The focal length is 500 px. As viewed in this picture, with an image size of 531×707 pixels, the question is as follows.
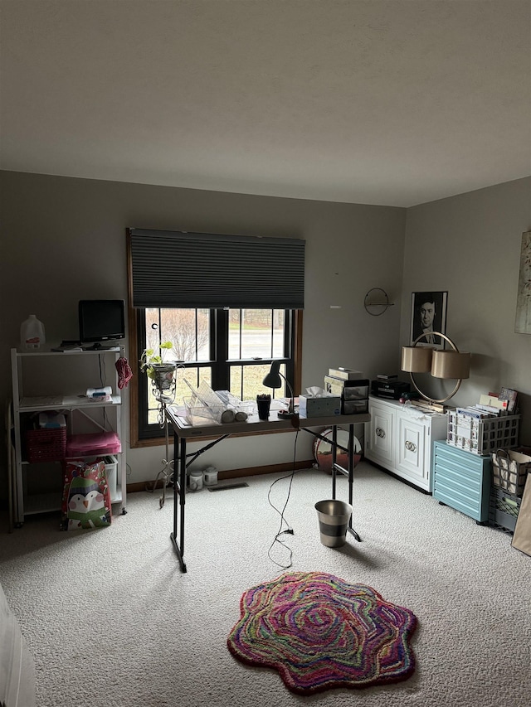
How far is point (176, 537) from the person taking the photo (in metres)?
3.62

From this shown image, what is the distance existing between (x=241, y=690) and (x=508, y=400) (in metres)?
2.94

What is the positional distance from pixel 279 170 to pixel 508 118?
1.66 meters

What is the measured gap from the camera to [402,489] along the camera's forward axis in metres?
4.62

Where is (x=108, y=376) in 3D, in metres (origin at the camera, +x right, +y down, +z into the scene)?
(-1.35, 0.20, 4.28)

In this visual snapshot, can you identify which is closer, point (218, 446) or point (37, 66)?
point (37, 66)

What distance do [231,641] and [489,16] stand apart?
9.55 feet

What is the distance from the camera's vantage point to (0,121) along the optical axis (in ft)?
9.01

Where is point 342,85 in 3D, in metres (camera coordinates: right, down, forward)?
(0.35, -1.22, 2.26)

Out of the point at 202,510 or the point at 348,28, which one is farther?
the point at 202,510

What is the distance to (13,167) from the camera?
374 cm

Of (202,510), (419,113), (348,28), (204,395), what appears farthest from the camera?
(202,510)

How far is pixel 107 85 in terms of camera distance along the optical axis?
2.26 metres

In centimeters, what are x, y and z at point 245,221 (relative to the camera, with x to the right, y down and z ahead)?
(-19, -123, 463)

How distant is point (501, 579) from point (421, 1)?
314 cm

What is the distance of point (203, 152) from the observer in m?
3.33

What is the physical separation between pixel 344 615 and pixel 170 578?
1.10m

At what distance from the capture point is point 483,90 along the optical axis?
7.59 feet

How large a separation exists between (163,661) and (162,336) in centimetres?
273

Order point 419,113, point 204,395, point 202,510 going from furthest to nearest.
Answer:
point 202,510 → point 204,395 → point 419,113

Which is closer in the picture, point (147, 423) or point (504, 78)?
point (504, 78)

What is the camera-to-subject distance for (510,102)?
2.45m

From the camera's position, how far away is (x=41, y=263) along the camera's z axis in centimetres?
399
